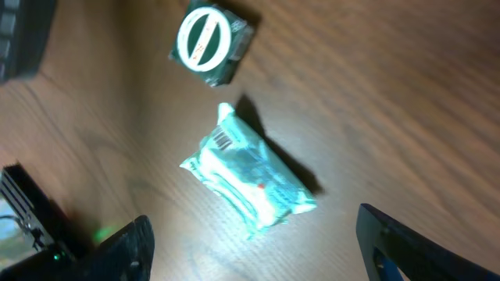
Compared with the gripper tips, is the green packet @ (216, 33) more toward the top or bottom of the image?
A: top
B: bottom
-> A
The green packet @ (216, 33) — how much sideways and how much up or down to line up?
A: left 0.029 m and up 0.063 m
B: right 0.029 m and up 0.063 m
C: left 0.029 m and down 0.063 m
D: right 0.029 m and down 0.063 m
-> A
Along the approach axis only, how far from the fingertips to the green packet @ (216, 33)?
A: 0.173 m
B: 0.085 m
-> A
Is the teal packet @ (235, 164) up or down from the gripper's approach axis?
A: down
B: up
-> A
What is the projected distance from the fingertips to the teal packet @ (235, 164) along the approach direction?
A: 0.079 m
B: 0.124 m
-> B
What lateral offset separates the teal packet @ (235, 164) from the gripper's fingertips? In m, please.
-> left 0.012 m
